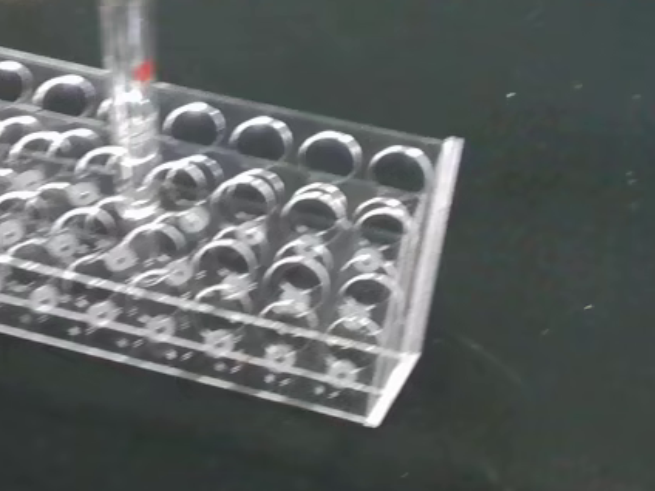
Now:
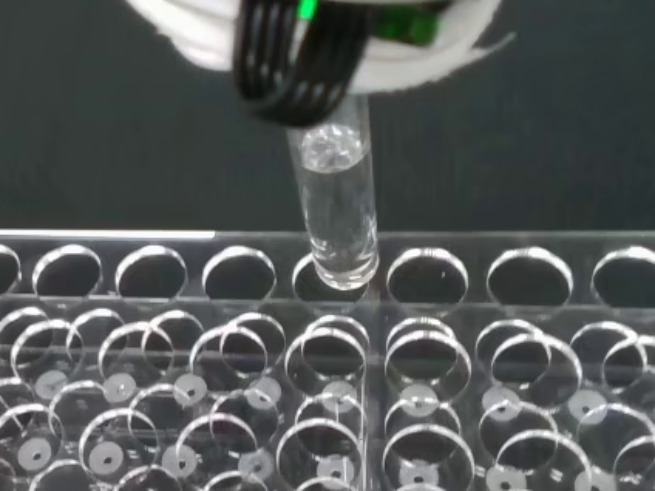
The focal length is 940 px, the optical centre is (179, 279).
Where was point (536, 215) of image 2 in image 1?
[324, 100]
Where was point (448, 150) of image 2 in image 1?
[277, 34]
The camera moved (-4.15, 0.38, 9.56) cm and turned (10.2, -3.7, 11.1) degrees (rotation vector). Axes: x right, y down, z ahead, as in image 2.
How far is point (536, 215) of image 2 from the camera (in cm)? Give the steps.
Same point in image 1: (324, 100)
Lens distortion: small
Corrected for the turn = (324, 100) rotated by (-10.2, 3.7, -11.1) degrees = (362, 237)
Shift in x = 362 − 536 = -174 px
Pixels from centre = 362 − 179 = 183 px
Depth = (focal length × move right − pixels from centre × move ahead) / shift = (940 × (-4.15) − 183 × 9.56) / (-174) = (-3901 − 1749.48) / (-174) = -5650.48 / (-174) = 32.5 cm
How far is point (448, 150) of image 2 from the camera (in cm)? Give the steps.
Same point in image 1: (277, 34)
Lens distortion: small
Corrected for the turn = (277, 34) rotated by (-10.2, 3.7, -11.1) degrees = (302, 185)
Shift in x = 302 − 448 = -146 px
Pixels from centre = 302 − 179 = 123 px
Depth = (focal length × move right − pixels from centre × move ahead) / shift = (940 × (-4.15) − 123 × 9.56) / (-146) = (-3901 − 1175.88) / (-146) = -5076.88 / (-146) = 34.8 cm
